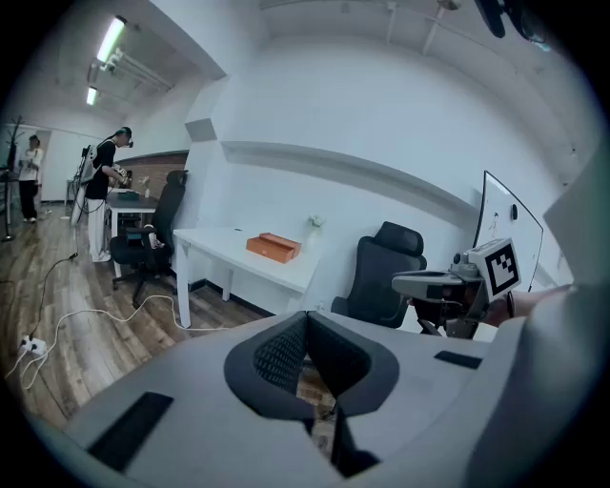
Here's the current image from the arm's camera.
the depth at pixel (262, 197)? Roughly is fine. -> It's about 50 inches away.
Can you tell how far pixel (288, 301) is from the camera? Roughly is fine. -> About 53 inches from the camera.
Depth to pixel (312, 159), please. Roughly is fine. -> It's about 45 inches away.
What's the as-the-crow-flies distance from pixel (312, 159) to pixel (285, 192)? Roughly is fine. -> Straight line: 14 inches.
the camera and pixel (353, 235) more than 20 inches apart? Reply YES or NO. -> YES
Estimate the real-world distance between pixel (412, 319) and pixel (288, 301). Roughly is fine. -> ~48 inches
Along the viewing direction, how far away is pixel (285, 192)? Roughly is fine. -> About 48 inches.
